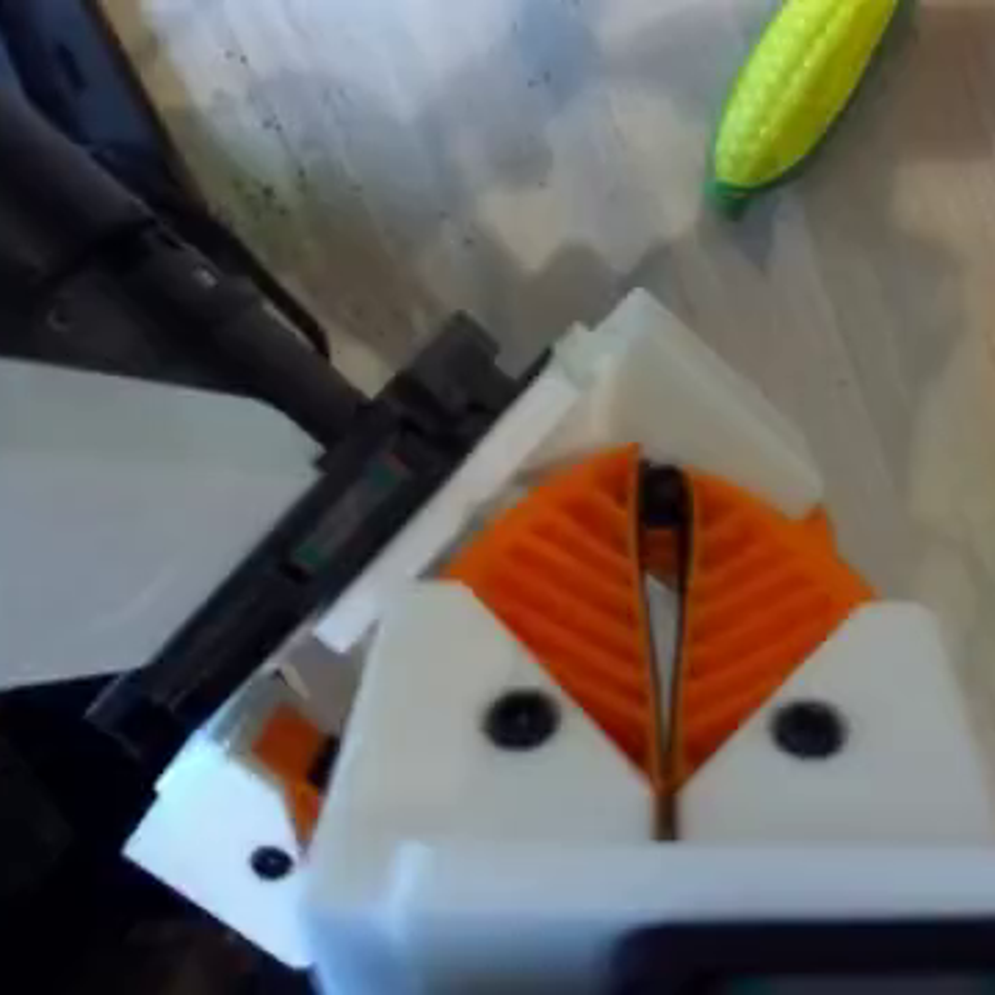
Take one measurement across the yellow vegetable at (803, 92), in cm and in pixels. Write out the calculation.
Physical size ~ 3.2 cm
Endpoints: (750, 56), (838, 117)
Apparent size = sqrt((838 - 750)**2 + (117 - 56)**2) = 107 px
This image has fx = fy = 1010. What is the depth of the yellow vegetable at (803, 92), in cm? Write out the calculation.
Depth = focal length * physical size / apparent size = 1010 * 3.2 / 107 = 30.2 cm
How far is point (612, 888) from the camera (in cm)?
10.3
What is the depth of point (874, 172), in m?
0.336
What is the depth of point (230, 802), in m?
0.225
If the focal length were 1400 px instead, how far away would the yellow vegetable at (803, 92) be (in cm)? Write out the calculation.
Depth = focal length * physical size / apparent size = 1400 * 3.2 / 107 = 41.9 cm
